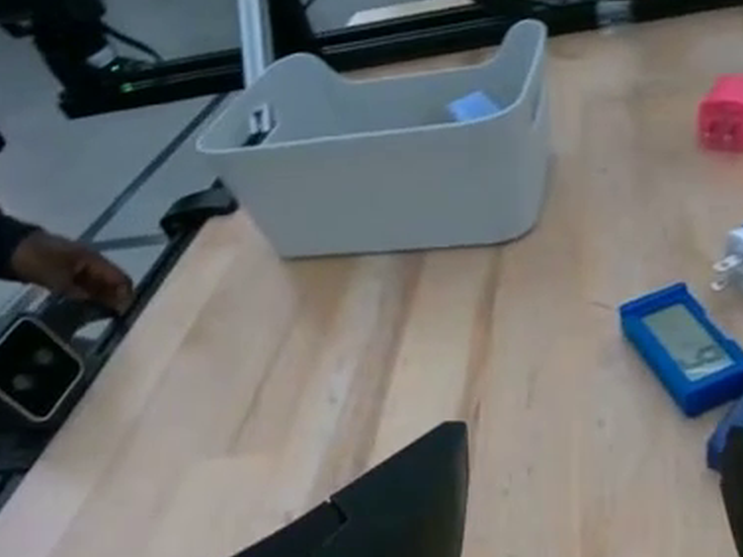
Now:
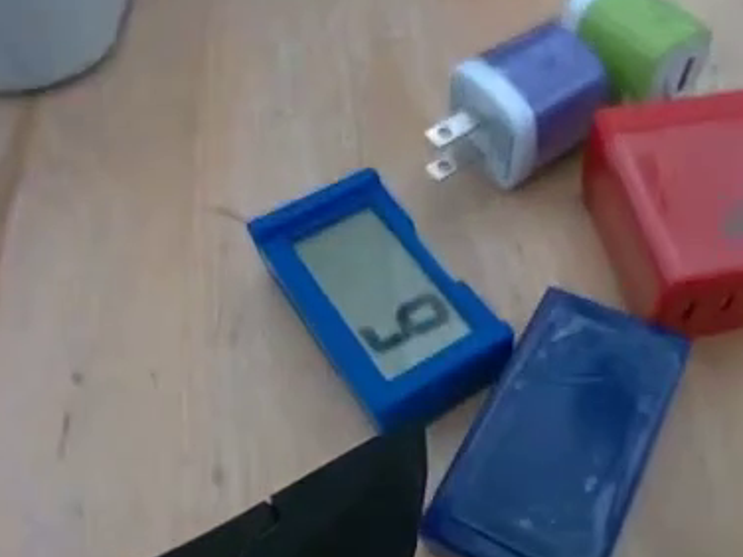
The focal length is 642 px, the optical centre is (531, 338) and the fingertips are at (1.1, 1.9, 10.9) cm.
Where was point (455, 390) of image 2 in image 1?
[727, 389]
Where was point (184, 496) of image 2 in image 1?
[585, 432]
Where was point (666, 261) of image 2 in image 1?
out of view
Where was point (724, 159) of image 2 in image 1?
out of view
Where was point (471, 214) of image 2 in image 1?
[736, 308]
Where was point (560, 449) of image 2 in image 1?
out of view
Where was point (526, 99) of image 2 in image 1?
out of view
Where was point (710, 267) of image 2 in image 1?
out of view
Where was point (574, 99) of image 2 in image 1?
out of view
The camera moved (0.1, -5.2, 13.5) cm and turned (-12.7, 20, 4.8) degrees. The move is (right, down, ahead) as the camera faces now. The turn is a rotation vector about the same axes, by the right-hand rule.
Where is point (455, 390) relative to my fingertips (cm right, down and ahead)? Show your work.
Match in image 1: (727, 389)
Lens distortion: small
Corrected for the turn = (727, 389) rotated by (12.7, -20, -4.8) degrees = (495, 239)
Shift in y = 239 - 390 = -151 px
Pixels from centre = 239 - 338 = -99 px
Depth = (focal length * move down - pixels from centre * move ahead) / shift = (642 * (-5.2) - (-99) * 13.5) / (-151) = (-3338.4 - (-1336.5)) / (-151) = -2001.9 / (-151) = 13.3 cm
Right of the camera = (x - centre x) * depth / focal length = (455 - 531) * 13.3 / 642 = -1.6 cm
Down from the camera = (y - centre y) * depth / focal length = (390 - 338) * 13.3 / 642 = 1.1 cm
Offset = (right, down, depth) - fingertips = (-1.6, 1.1, 13.3) - (1.1, 1.9, 10.9) = (-2.7, -0.8, 2.4) cm
Would closing now pinch that exact spot? no
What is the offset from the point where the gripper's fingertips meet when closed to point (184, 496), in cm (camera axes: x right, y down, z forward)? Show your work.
Match in image 1: (585, 432)
Lens distortion: small
Corrected for the turn = (585, 432) rotated by (12.7, -20, -4.8) degrees = (358, 293)
Shift in y = 293 - 496 = -203 px
Pixels from centre = 293 - 338 = -45 px
Depth = (focal length * move down - pixels from centre * move ahead) / shift = (642 * (-5.2) - (-45) * 13.5) / (-203) = (-3338.4 - (-607.5)) / (-203) = -2730.9 / (-203) = 13.5 cm
Right of the camera = (x - centre x) * depth / focal length = (184 - 531) * 13.5 / 642 = -7.3 cm
Down from the camera = (y - centre y) * depth / focal length = (496 - 338) * 13.5 / 642 = 3.3 cm
Offset = (right, down, depth) - fingertips = (-7.3, 3.3, 13.5) - (1.1, 1.9, 10.9) = (-8.4, 1.4, 2.6) cm
Would closing now pinch that exact spot? no
